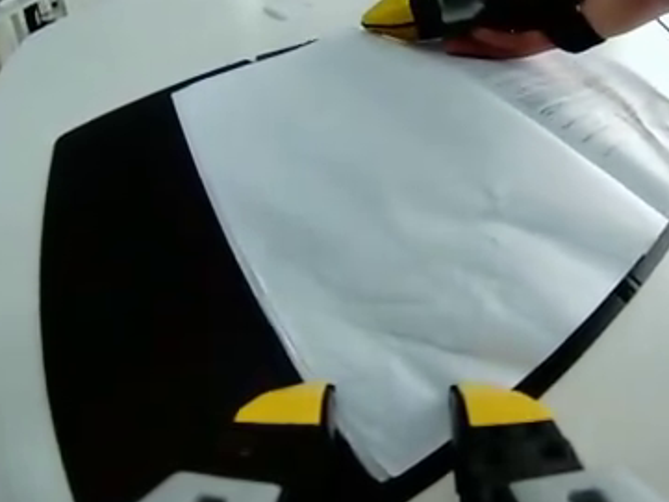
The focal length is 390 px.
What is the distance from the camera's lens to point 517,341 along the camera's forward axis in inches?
5.25

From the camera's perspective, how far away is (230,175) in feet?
0.681

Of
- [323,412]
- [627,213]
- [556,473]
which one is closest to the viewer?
[556,473]

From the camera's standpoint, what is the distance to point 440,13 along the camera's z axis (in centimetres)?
25.9

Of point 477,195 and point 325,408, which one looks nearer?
point 325,408

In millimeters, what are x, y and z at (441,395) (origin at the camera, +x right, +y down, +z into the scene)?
(35, 51, 126)

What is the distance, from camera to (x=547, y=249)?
6.11 inches

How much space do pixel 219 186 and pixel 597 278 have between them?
0.192 m

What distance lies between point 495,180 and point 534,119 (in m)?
0.070

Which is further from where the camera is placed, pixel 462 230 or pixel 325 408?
pixel 462 230

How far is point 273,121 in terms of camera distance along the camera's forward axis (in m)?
0.237

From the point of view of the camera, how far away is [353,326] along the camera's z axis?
0.146 m

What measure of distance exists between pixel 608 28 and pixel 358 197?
0.705ft

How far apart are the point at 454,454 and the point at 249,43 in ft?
1.206

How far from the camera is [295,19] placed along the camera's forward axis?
371 millimetres

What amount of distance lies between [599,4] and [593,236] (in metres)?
0.172

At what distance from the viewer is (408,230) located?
0.562 feet

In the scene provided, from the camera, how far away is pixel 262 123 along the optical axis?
0.776 ft

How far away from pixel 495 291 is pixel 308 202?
96mm

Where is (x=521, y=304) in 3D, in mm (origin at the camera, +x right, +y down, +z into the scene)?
(73, 23, 142)

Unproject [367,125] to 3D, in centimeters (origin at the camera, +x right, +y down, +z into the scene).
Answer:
(1.9, -7.5, 22.4)

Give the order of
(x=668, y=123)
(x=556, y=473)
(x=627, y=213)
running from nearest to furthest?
(x=556, y=473) → (x=627, y=213) → (x=668, y=123)

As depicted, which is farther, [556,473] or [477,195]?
[477,195]
